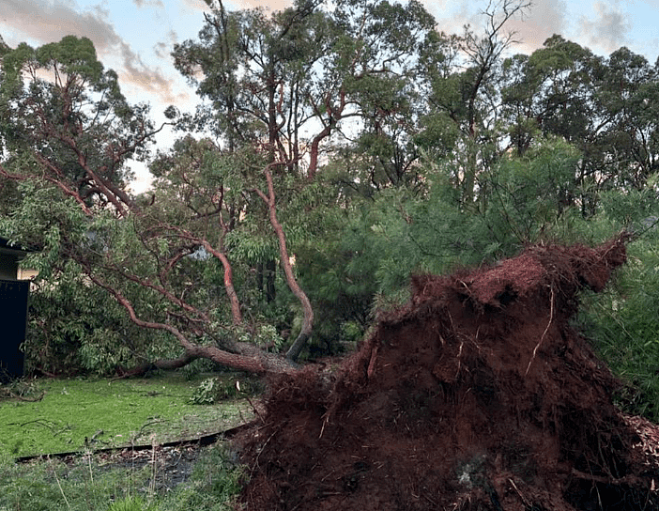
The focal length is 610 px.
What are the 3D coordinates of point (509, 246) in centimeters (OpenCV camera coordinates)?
(212, -11, 721)

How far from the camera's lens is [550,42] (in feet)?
67.0

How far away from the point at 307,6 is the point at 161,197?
8080 mm

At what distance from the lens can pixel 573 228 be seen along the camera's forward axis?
634cm

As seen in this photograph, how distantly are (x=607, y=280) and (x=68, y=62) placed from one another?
55.1 ft

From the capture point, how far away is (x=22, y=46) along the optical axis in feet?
57.7

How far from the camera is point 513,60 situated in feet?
64.5

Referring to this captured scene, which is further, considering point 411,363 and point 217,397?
point 217,397

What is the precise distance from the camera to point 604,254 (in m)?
4.10

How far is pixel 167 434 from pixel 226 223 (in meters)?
8.69

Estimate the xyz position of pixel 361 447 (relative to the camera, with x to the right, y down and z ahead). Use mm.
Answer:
(216, 1282, 4074)

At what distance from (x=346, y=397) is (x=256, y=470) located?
0.87m

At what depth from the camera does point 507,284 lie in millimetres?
3840

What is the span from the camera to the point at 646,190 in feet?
20.7

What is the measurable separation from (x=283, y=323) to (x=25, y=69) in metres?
9.92

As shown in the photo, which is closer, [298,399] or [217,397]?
[298,399]

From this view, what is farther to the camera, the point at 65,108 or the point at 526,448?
the point at 65,108

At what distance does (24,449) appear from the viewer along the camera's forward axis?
6211 mm

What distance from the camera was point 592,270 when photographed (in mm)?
4039

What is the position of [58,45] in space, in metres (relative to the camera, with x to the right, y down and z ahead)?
(-7.62, -5.91, 17.17)

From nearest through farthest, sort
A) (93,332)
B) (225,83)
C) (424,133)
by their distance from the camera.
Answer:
(93,332) < (424,133) < (225,83)

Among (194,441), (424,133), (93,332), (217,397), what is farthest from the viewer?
(424,133)

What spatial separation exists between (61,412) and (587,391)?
6.64 metres
